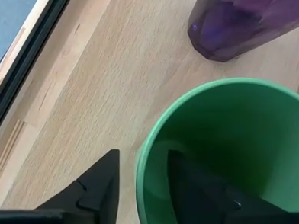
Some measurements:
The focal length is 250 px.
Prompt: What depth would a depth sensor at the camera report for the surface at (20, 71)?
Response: It's about 330 millimeters away.

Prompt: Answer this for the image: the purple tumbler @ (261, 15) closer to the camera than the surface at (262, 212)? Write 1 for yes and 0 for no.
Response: 0

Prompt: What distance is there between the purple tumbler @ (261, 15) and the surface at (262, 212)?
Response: roughly 130 millimeters

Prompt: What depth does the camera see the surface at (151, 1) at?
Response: Roughly 236 millimeters.

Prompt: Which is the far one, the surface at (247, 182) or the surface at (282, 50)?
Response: The surface at (282, 50) is farther.

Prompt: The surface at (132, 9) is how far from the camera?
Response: The depth is 231 millimeters.

